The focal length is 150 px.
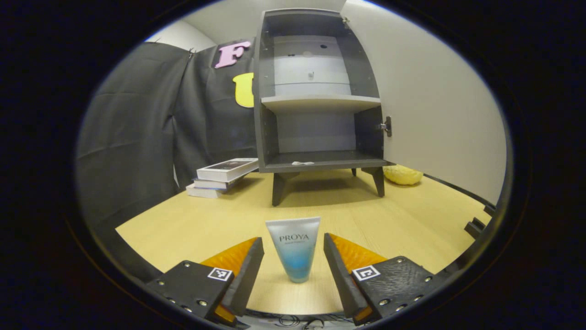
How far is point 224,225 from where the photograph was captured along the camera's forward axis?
0.347 metres

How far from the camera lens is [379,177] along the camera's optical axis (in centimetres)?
41.7

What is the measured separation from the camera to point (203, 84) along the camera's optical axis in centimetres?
81.4

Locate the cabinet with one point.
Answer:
(315, 92)

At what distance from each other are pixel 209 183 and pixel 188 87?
97.6cm

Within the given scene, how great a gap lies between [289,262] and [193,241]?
0.944 ft

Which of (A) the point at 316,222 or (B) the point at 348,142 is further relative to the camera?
(B) the point at 348,142

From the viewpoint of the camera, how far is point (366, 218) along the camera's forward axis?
1.084 feet

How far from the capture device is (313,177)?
72.5cm

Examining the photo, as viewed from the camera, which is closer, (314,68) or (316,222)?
(316,222)

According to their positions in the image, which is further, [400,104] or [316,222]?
[400,104]

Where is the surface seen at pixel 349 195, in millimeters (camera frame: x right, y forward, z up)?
(208, 485, -120)

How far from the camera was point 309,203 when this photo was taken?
1.511 ft

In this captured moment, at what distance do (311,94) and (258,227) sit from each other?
0.678 m

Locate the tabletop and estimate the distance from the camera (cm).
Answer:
(183, 224), 32.1 cm

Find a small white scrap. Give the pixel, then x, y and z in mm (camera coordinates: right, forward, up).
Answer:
(299, 163), at (22, 425, 8)

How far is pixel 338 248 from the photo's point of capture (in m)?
0.109

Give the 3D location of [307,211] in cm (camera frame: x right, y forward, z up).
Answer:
(4.8, 40.9, -15.4)

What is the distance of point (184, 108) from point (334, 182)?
1.184m

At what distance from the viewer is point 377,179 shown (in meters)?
0.422
